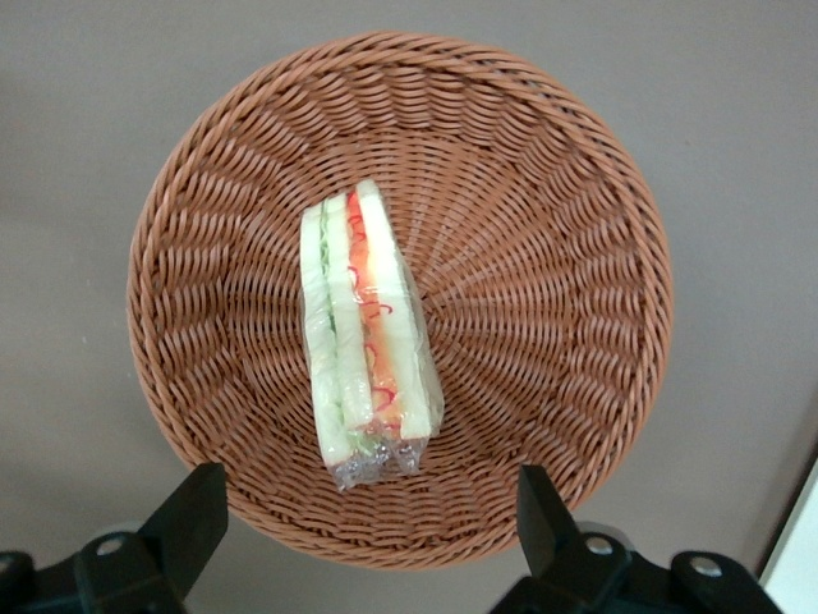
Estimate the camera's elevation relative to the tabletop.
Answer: 12 inches.
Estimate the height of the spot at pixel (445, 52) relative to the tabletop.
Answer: 2 inches.
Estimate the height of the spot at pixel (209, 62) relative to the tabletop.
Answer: 0 inches.
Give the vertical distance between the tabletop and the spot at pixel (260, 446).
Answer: 1 inch.
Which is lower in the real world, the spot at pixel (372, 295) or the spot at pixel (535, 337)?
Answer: The spot at pixel (535, 337).
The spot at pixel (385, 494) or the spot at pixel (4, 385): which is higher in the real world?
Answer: The spot at pixel (385, 494).
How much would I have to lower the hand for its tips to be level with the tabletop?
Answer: 6 inches.
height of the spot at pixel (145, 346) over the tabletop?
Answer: 2 inches.
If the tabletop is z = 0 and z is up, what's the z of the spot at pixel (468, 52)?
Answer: 2 inches.
